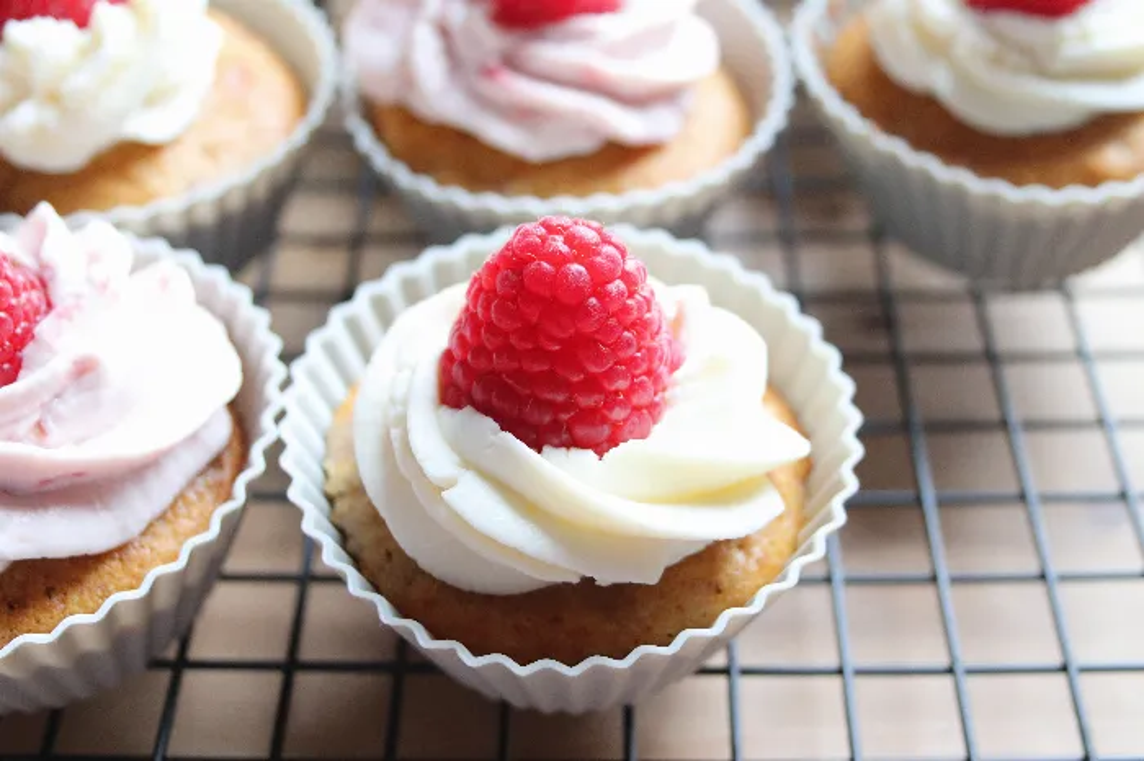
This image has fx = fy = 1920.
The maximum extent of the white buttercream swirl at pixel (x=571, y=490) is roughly 5.1 cm.
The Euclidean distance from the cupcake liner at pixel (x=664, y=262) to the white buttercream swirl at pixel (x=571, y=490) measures 5.8 cm.
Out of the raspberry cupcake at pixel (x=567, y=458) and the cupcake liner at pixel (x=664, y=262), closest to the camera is the raspberry cupcake.
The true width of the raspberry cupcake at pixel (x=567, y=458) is 6.6 cm.
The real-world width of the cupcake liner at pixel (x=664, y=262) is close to 7.4 cm.
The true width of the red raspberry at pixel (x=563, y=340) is 2.5 cm.
